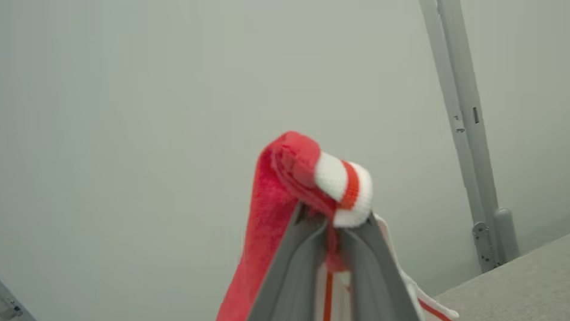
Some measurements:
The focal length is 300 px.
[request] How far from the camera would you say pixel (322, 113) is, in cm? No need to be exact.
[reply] 55 cm
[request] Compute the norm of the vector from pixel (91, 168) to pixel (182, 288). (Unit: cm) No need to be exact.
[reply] 31 cm
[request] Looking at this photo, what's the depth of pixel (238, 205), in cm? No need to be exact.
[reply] 60 cm
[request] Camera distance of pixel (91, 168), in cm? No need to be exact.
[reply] 57 cm
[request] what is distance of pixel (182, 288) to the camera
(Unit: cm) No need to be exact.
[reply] 65 cm
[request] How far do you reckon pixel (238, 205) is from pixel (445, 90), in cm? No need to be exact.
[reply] 47 cm
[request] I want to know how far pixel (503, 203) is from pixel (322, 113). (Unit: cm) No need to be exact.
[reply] 47 cm
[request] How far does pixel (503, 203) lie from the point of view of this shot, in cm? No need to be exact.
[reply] 62 cm
